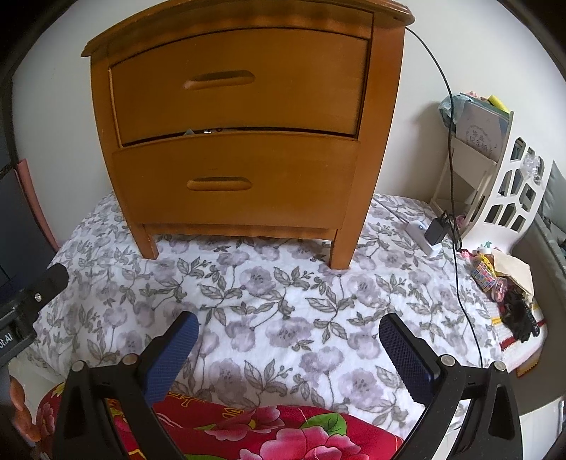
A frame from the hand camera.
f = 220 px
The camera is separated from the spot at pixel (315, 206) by 332 mm.
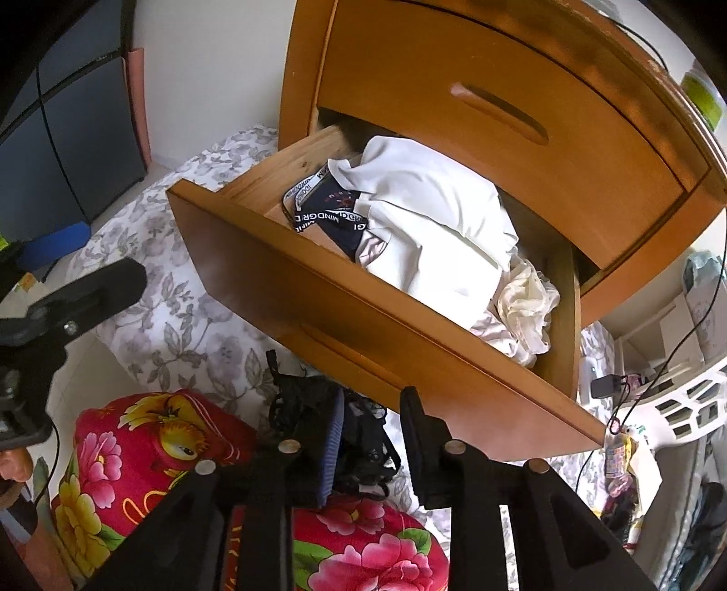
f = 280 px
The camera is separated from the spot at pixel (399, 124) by 234 mm.
